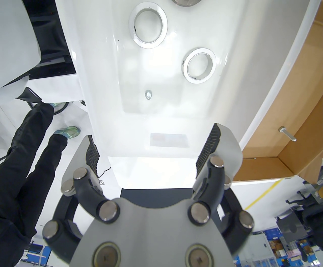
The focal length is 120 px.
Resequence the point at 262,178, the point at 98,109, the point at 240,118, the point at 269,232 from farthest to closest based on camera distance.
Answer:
the point at 269,232
the point at 262,178
the point at 240,118
the point at 98,109

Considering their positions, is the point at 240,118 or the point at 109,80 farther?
the point at 109,80

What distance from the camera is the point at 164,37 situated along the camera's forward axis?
156 millimetres

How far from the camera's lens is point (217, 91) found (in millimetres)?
212

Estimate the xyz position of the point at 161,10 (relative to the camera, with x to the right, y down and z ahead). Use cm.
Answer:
(0.8, -14.5, 13.9)

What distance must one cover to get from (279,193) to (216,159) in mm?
3332

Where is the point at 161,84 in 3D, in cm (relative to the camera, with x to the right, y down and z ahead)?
(0.9, -7.6, 20.5)

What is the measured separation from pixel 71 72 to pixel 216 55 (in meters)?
0.622

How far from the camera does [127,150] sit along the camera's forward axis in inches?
6.90

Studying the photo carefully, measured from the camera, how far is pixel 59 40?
0.499 meters

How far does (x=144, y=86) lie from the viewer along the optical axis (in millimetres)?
207

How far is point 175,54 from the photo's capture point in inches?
7.02

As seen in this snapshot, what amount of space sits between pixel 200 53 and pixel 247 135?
12.9cm

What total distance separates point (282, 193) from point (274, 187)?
18.07 inches

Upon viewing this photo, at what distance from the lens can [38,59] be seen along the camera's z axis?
233 millimetres

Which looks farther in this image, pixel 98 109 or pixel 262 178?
pixel 262 178

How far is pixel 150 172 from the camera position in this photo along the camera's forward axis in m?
0.363
